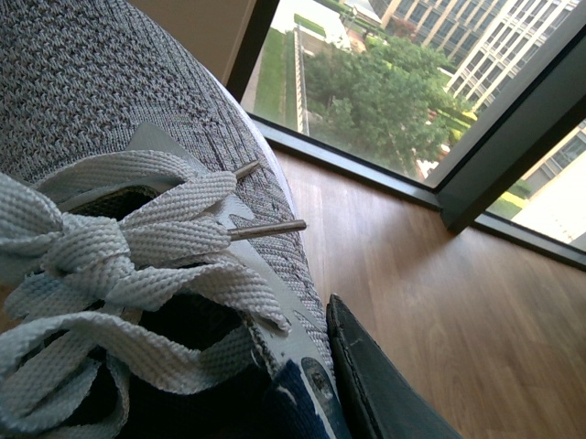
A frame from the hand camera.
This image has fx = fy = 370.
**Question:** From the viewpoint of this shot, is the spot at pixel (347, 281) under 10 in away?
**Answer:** No

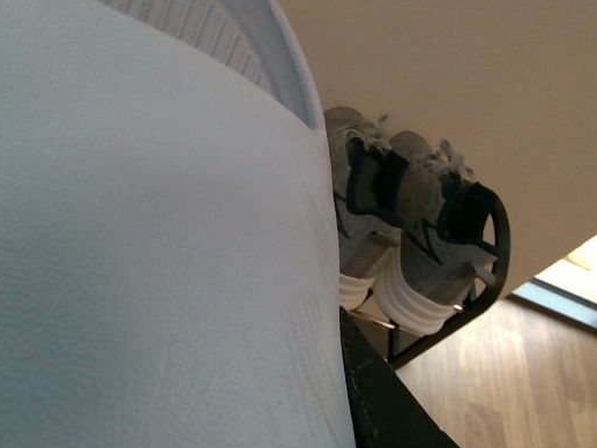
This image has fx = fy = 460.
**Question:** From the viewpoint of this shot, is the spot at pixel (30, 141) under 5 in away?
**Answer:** Yes

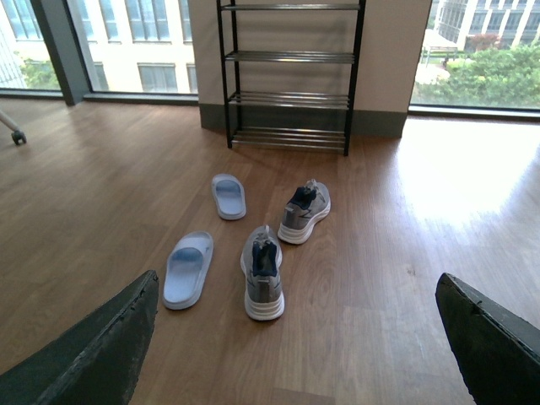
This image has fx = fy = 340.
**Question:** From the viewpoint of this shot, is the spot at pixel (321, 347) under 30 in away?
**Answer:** Yes

